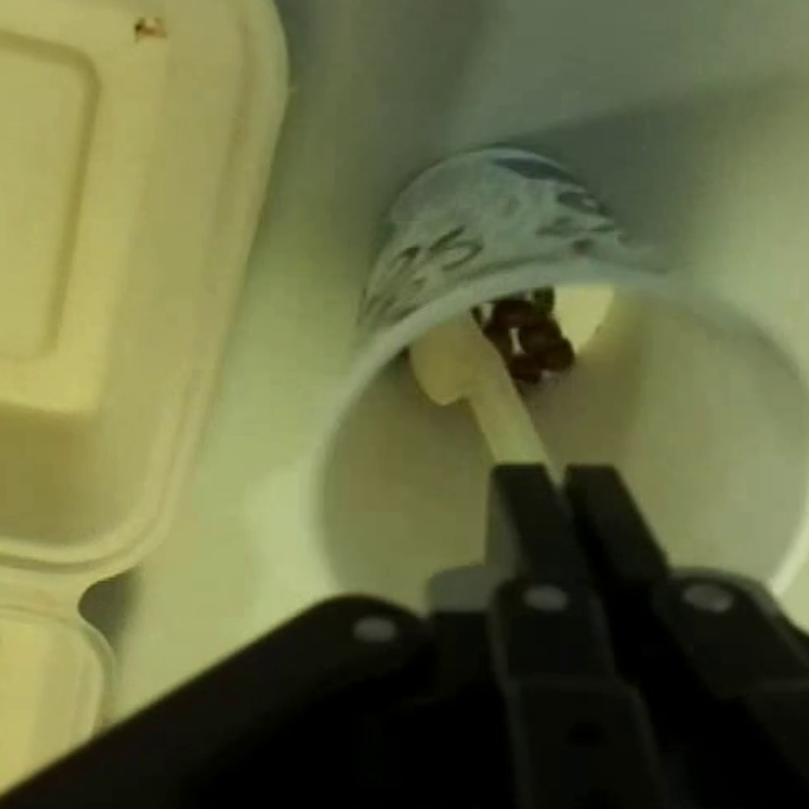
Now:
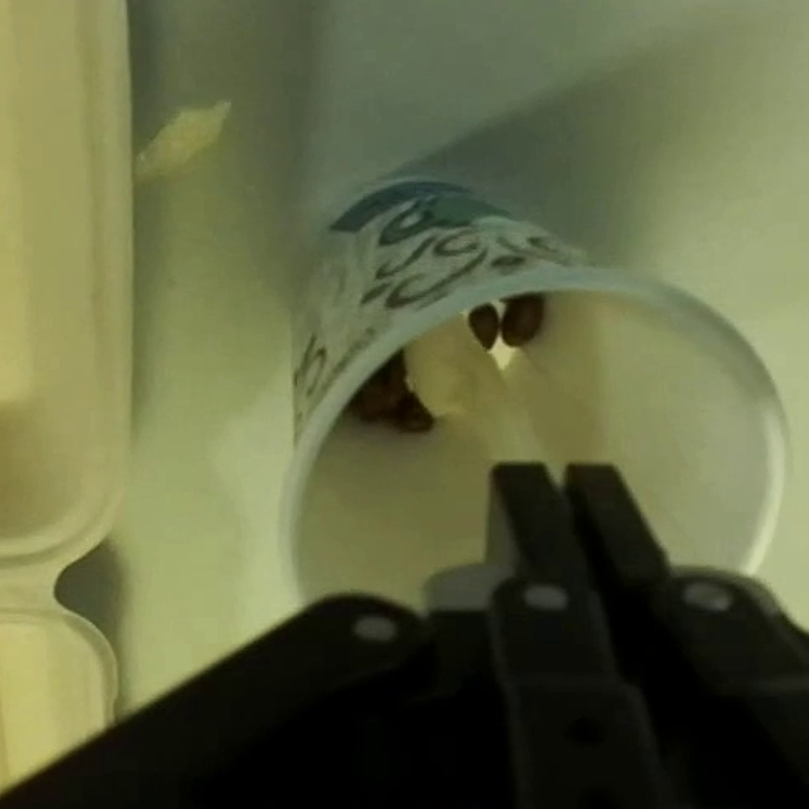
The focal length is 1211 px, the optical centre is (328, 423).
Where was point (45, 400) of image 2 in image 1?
[107, 419]
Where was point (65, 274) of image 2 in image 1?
[160, 317]
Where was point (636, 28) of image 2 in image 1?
[731, 203]
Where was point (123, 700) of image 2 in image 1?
[106, 708]
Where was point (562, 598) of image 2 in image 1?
on the gripper
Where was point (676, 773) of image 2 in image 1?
on the gripper
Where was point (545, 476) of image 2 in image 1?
on the gripper
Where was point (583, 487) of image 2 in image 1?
on the gripper
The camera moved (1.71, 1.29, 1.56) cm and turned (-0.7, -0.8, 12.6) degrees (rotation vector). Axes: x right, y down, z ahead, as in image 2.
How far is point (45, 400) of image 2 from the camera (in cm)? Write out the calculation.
In image 1: (107, 419)
Lens distortion: small
With the camera's turn undone = (107, 419) rotated by (0.7, 0.8, -12.6) degrees = (127, 451)
Shift in x = 127 - 45 = 82 px
Pixels from centre = 127 - 328 = -201 px
Depth = (focal length · move right - pixels from centre · move ahead) / shift = (1211 · 1.71 - (-201) · 1.56) / 82 = (2070.81 - (-313.56)) / 82 = 2384.37 / 82 = 29.1 cm
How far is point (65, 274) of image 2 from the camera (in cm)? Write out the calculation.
In image 1: (160, 317)
Lens distortion: small
With the camera's turn undone = (160, 317) rotated by (0.7, 0.8, -12.6) degrees = (156, 340)
Shift in x = 156 - 65 = 91 px
Pixels from centre = 156 - 328 = -172 px
Depth = (focal length · move right - pixels from centre · move ahead) / shift = (1211 · 1.71 - (-172) · 1.56) / 91 = (2070.81 - (-268.32)) / 91 = 2339.13 / 91 = 25.7 cm
